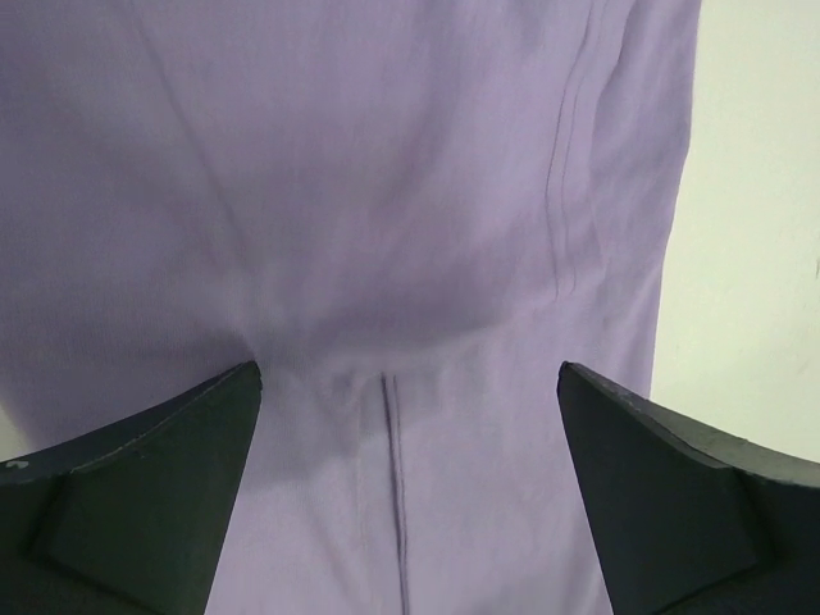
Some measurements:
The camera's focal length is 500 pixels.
how far ahead along the gripper direction is the lavender cloth at pixel (402, 204)
(Unit: centimetres)
~4.5 cm.
